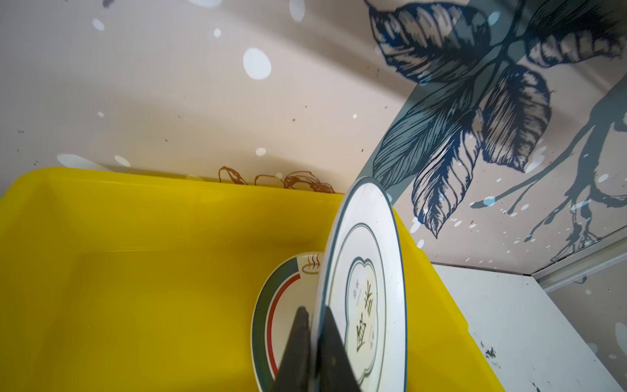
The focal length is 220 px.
Operator: What's the distance from my viewpoint to pixel [176, 55]?
Robot: 175 mm
Operator: Depth reading at pixel [389, 246]?
Robot: 202 mm
Operator: Pixel [159, 148] is how far from the camera?
Robot: 222 mm
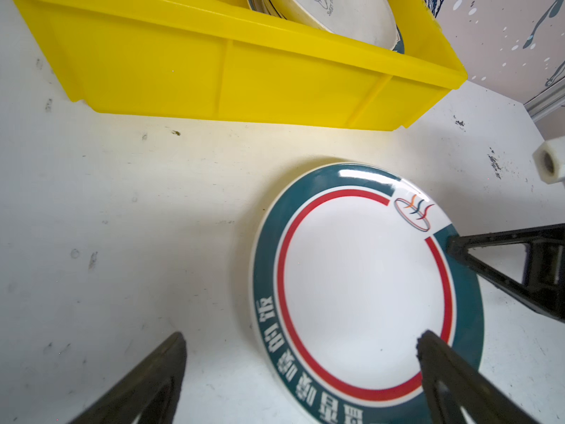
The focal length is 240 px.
Operator: What's the distance from my viewpoint to pixel [319, 264]?
Robot: 195 mm
Operator: Depth reading at pixel [511, 24]?
Robot: 417 mm
Operator: Pixel [371, 368] is how far from the camera?
Robot: 177 mm
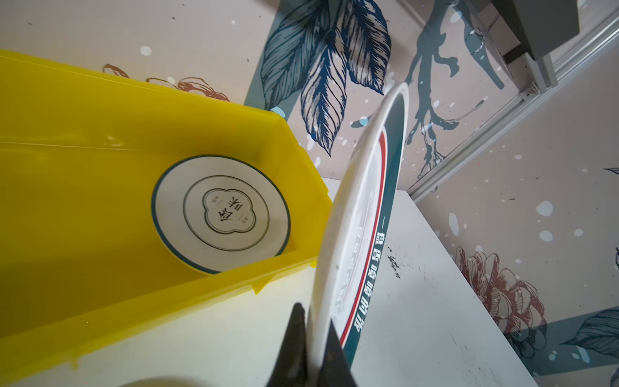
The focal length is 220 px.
Operator: What's the distance from my viewpoint to pixel [178, 31]?
Robot: 257 mm
Operator: Depth reading at pixel [210, 140]?
Robot: 338 mm
Operator: Pixel [502, 299] is how far from the camera?
Robot: 577 mm
